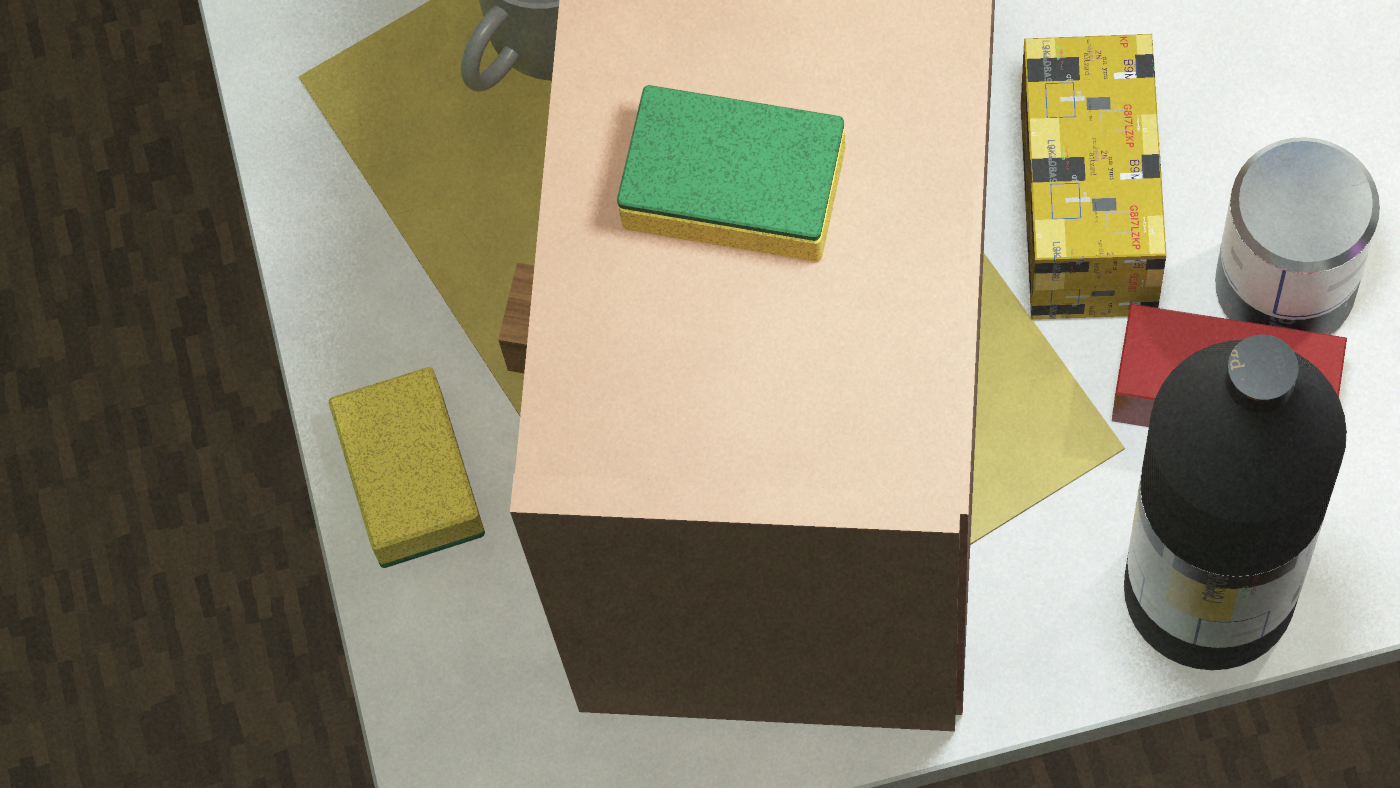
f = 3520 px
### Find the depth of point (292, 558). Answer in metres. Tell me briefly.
Around 2.70 meters.

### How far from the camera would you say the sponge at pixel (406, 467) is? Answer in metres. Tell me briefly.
Looks like 1.81 meters.

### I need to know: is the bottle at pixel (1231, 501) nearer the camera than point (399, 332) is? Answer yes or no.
yes

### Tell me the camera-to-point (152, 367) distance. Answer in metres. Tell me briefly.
Approximately 2.76 meters.

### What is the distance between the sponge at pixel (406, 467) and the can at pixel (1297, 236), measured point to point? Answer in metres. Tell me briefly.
That's roughly 0.47 meters.

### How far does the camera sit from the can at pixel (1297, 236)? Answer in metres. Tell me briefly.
Looks like 1.75 meters.

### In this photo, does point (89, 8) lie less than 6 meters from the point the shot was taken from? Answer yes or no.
yes

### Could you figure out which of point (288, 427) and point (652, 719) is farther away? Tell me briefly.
Point (288, 427) is further.

